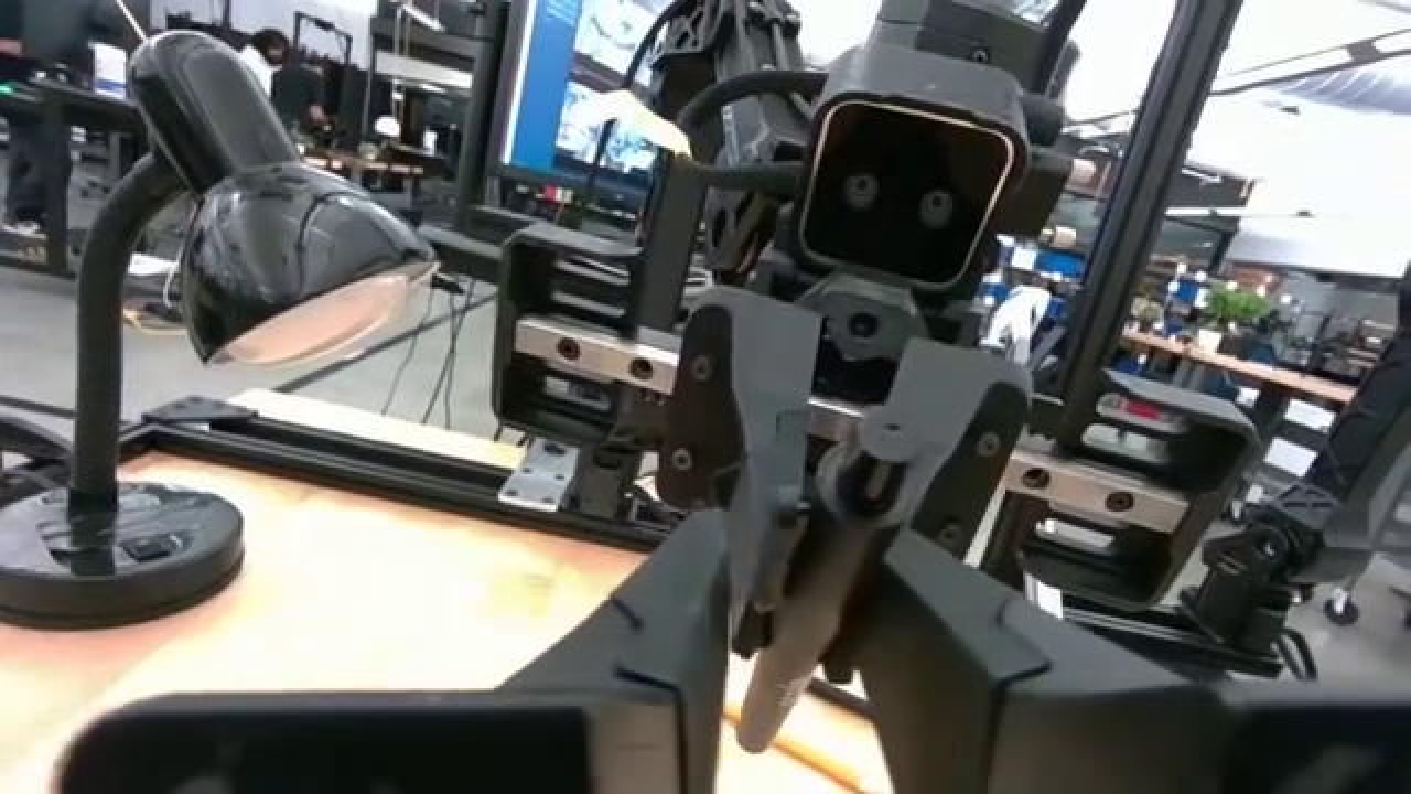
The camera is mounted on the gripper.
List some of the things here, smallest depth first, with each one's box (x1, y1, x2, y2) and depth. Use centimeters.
1. black desk lamp: [0, 31, 434, 629]; 35.0 cm
2. monitor screen: [498, 0, 670, 198]; 117.2 cm
3. monitor screen: [90, 42, 128, 97]; 340.1 cm
4. green potted plant: [1230, 291, 1272, 329]; 441.0 cm
5. green potted plant: [1195, 289, 1237, 353]; 452.1 cm

